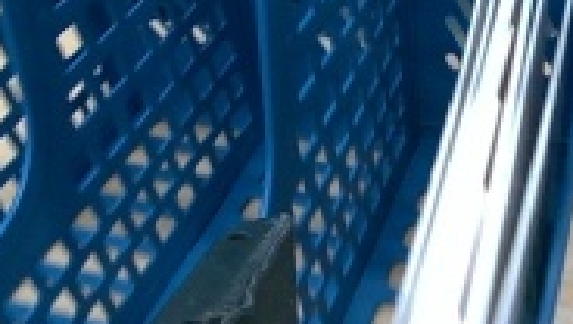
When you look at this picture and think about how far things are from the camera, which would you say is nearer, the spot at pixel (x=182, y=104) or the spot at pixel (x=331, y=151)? The spot at pixel (x=331, y=151).
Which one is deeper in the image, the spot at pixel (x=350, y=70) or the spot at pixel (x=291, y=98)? The spot at pixel (x=350, y=70).
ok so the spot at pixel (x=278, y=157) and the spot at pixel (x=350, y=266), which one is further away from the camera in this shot The spot at pixel (x=350, y=266).
